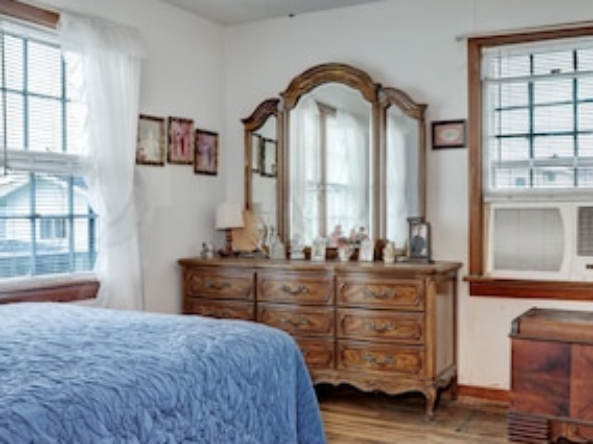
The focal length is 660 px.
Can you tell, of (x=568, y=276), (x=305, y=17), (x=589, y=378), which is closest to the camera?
(x=589, y=378)

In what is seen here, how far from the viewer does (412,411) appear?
3.93 meters

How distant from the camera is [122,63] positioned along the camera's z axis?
3978 millimetres

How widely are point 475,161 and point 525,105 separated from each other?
1.49 feet

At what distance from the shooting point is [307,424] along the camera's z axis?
272 cm

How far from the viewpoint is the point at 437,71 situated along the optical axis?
421 centimetres

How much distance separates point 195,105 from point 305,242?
1.25m

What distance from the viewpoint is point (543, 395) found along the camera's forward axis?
3.32 m

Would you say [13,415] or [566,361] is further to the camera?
[566,361]

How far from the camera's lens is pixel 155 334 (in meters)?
2.49

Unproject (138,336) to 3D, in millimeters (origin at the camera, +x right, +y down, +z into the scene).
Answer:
(-574, 426, 2458)

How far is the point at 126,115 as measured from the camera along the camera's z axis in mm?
3974

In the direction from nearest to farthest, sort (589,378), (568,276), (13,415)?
1. (13,415)
2. (589,378)
3. (568,276)

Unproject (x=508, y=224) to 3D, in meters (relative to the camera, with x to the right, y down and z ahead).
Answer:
(1.32, 0.02, 3.98)

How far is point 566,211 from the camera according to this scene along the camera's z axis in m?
3.80

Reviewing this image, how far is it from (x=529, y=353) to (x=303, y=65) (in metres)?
2.50

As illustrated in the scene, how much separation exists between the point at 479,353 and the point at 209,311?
5.84 feet

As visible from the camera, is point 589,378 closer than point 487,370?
Yes

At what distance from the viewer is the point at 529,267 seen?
12.9 feet

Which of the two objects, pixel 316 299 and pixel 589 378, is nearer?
pixel 589 378

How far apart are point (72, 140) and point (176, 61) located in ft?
3.42

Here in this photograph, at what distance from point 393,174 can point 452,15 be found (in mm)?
1075

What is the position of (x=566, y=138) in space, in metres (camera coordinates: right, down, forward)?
(1.63, -0.50, 3.84)
